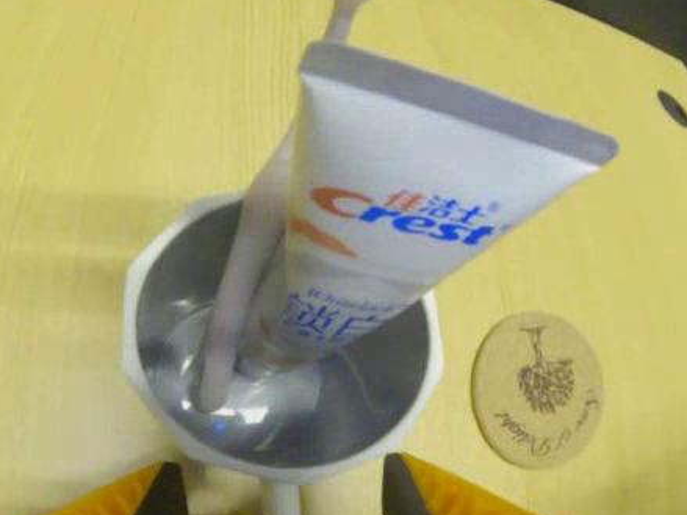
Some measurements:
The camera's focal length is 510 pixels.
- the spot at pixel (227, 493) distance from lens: 18.9 centimeters
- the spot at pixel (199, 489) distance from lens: 18.6 centimeters
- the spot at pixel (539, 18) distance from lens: 46.1 centimeters
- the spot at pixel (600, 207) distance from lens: 34.7 centimeters
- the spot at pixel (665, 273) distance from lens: 34.5 centimeters
